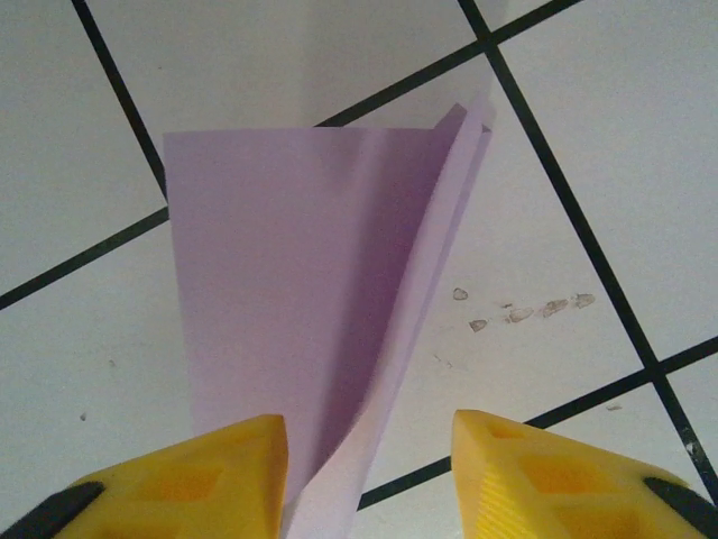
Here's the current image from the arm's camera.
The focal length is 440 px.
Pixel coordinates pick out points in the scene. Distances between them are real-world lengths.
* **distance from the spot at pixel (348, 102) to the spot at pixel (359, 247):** 41 mm
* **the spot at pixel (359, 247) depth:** 125 mm
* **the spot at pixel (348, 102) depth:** 125 mm
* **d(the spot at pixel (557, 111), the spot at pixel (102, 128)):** 131 mm
